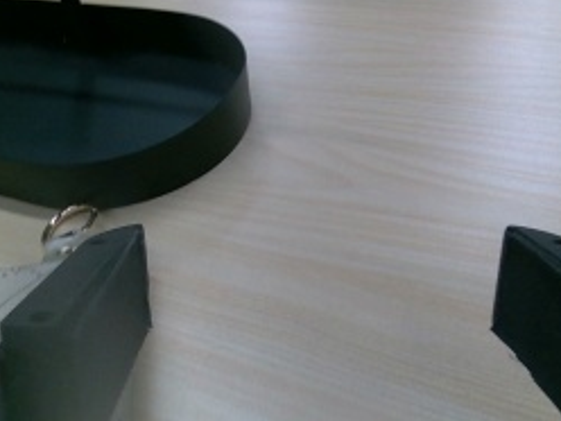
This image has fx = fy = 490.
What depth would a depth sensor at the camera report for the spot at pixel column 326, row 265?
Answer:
Roughly 206 millimetres
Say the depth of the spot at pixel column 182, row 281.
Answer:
Roughly 206 millimetres
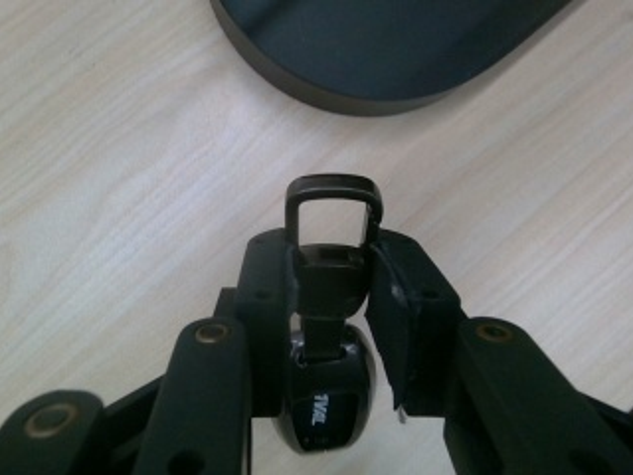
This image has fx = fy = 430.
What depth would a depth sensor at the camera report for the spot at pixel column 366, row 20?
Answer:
Roughly 186 millimetres
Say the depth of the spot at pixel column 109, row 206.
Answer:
Roughly 186 millimetres
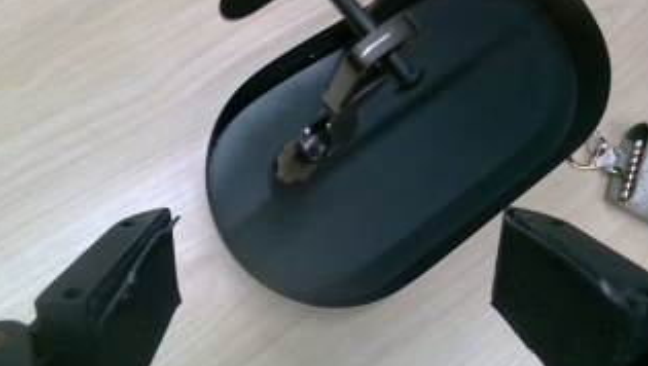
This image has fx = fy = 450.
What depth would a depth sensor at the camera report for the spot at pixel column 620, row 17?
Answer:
Roughly 372 millimetres
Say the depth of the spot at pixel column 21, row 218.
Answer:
Roughly 240 millimetres
